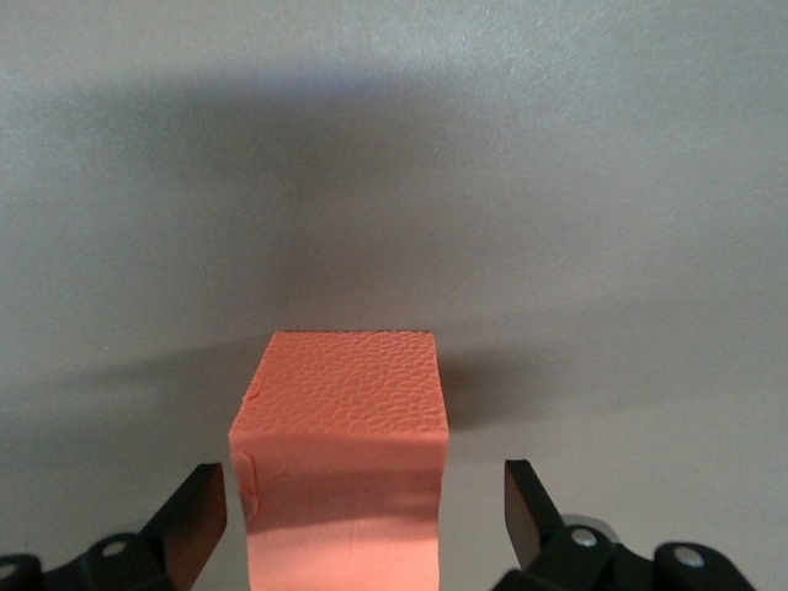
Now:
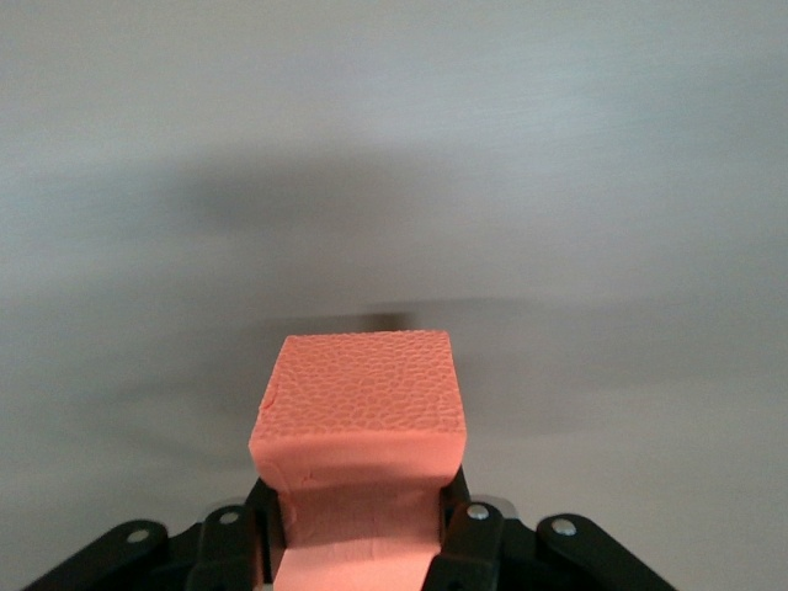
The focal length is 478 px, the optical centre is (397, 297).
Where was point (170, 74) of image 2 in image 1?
out of view
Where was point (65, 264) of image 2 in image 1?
out of view
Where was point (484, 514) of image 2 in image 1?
on the gripper
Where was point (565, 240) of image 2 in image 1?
[65, 149]
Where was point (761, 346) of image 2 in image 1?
[358, 291]
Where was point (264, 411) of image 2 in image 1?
moved
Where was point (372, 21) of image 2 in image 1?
out of view
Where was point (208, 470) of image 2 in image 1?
out of view
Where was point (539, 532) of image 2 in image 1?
on the gripper
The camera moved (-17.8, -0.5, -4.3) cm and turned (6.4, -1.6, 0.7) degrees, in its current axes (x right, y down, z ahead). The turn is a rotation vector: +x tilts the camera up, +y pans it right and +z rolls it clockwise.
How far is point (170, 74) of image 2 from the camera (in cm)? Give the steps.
Match in image 1: out of view, so can't triangulate
Estimated depth ~ 18.8 cm
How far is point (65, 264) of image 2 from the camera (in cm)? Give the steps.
Match in image 1: out of view, so can't triangulate
Estimated depth ~ 21.1 cm
